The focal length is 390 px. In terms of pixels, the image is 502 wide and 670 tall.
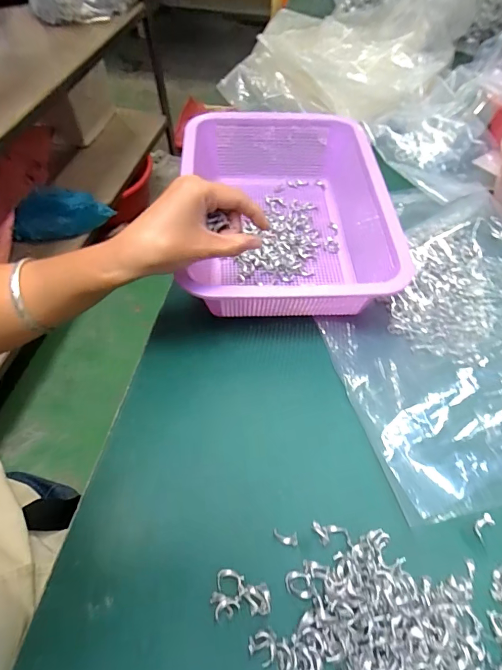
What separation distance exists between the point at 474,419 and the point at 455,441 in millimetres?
23

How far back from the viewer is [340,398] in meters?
0.370

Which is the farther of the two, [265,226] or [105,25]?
[105,25]

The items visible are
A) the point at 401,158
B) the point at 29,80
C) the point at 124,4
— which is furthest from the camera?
the point at 124,4

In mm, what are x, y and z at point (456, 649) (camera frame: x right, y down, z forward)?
(136, 208, 262)

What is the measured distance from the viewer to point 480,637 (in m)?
0.271

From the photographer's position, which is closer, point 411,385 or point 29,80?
point 411,385

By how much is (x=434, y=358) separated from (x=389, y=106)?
0.404 meters

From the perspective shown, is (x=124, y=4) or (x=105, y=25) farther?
(x=124, y=4)

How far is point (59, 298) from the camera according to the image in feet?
1.022

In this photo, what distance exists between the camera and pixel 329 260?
0.464m

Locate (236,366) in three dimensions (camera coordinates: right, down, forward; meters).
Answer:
(-0.014, 0.031, 0.396)

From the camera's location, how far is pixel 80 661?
276mm

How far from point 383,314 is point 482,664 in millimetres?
289

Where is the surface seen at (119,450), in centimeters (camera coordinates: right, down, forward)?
(-11.5, 10.1, 34.9)

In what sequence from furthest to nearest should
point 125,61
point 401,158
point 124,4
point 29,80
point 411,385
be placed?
point 125,61 → point 124,4 → point 29,80 → point 401,158 → point 411,385

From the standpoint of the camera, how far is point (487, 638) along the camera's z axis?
27.2 cm

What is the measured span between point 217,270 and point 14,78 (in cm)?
92.9

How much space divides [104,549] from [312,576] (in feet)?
0.523

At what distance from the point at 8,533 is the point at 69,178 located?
1.471m

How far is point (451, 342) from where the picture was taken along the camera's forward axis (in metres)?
0.405

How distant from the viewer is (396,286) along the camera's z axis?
13.64 inches

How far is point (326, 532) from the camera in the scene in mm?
306
